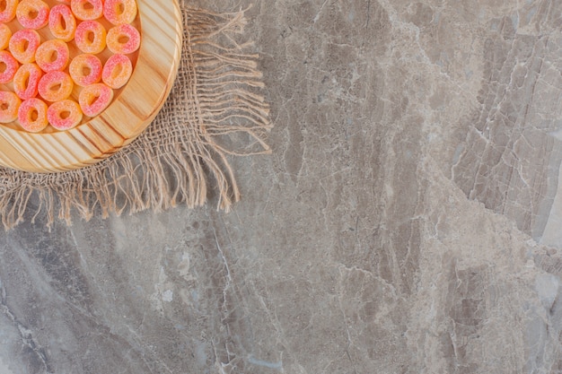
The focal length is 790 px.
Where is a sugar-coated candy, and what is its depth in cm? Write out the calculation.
Position in the image: (62, 22)
Opposite edges: (57, 5), (67, 40)
Size in the image = √((67 − 57)² + (40 − 5)²) = 36 px
Physical size ≈ 3.5 cm
Distance = focal length × physical size / size in the image = 790 × 3.5 / 36 = 76.8 cm
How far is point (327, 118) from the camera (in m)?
0.800
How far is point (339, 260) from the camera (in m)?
0.801
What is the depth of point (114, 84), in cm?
74.7
